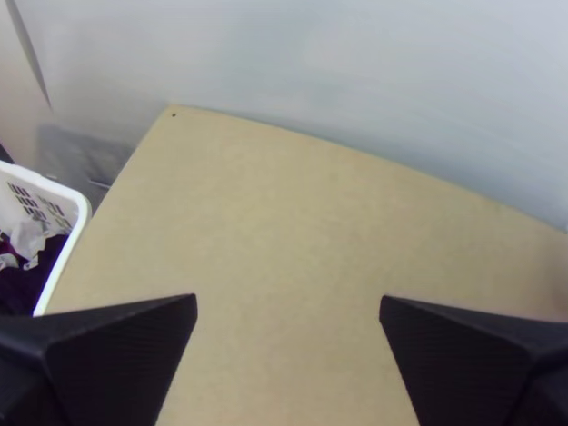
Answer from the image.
Is the point at column 188, row 424 nearer the camera than the white basket seen at column 67, row 209, or is it the reverse?
point at column 188, row 424
Which is nearer in depth, the point at column 176, row 204 or the point at column 391, row 34?
point at column 391, row 34
Which sits in front relative to the camera, the point at column 282, row 356 or the point at column 383, row 259?
point at column 282, row 356
Compute the depth of the point at column 91, row 159 in camera coordinates. In inches, please.
29.3
If I drew a straight line from the point at column 383, row 259 to the white basket seen at column 67, row 209, how long would it be, in inches?
19.5
how about the point at column 46, row 161, is it farther than 10 inches from the camera
yes
